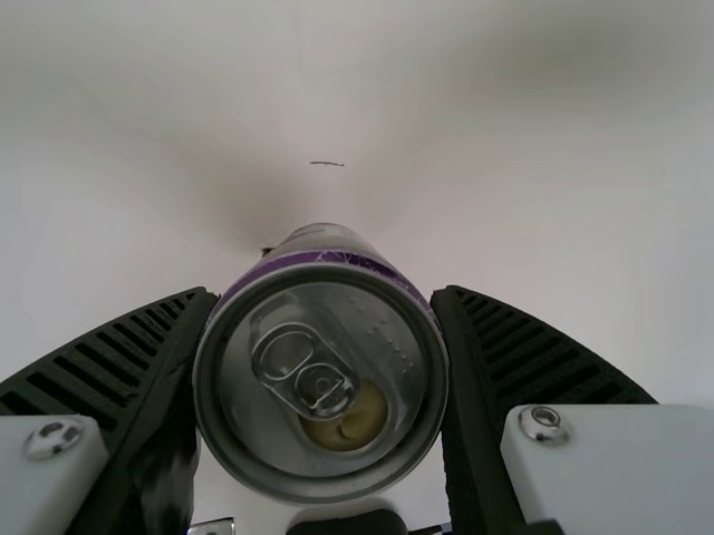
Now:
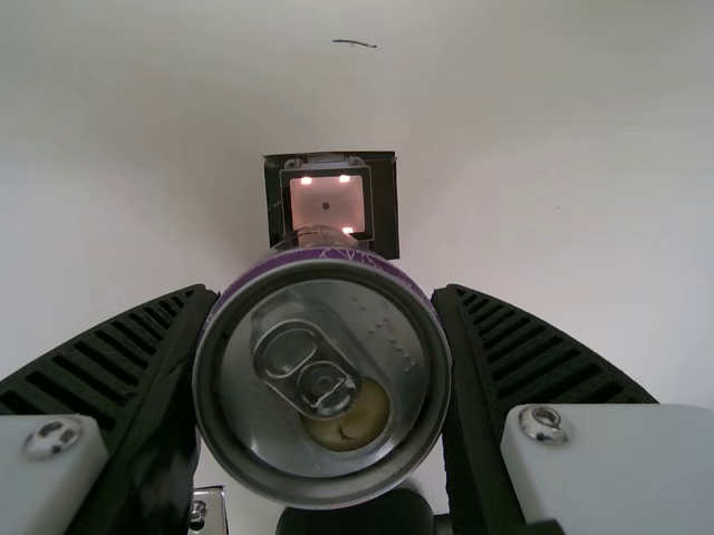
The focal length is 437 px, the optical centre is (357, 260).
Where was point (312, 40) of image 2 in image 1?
[296, 168]
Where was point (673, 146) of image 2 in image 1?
[564, 227]
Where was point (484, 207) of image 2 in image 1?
[429, 280]
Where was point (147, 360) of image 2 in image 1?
on the gripper
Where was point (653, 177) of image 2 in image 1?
[552, 250]
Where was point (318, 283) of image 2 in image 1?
moved
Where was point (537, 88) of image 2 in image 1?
[460, 192]
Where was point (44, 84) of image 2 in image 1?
[99, 208]
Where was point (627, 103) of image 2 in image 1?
[527, 198]
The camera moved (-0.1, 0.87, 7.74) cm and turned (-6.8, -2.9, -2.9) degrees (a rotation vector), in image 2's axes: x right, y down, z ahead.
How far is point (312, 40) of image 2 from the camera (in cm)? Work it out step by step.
Same point in image 1: (296, 168)
Lens distortion: small
Without the rotation = (296, 168) rotated by (6.8, 2.9, 2.9) degrees = (323, 110)
Parallax in y = 110 - 40 = 70 px
Pixels from centre = 110 - 260 = -150 px
Depth = (focal length * move down - pixels from centre * move ahead) / parallax = (437 * 0.87 - (-150) * 7.74) / 70 = (380.19 - (-1161)) / 70 = 1541.19 / 70 = 22.0 cm
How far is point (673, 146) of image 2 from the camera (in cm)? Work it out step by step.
Same point in image 1: (564, 227)
Lens distortion: small
Without the rotation = (564, 227) rotated by (6.8, 2.9, 2.9) degrees = (598, 184)
Parallax in x = 598 - 673 = -75 px
Pixels from centre = 598 - 357 = 241 px
Depth = (focal length * move right - pixels from centre * move ahead) / parallax = (437 * (-0.1) - 241 * 7.74) / (-75) = (-43.7 - 1865.34) / (-75) = -1909.04 / (-75) = 25.5 cm
